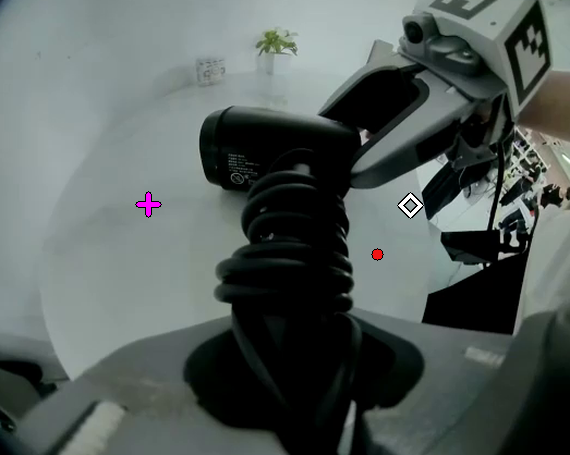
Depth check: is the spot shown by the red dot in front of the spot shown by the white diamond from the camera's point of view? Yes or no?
yes
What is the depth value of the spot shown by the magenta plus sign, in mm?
159 mm
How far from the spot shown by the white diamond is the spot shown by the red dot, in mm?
95 mm
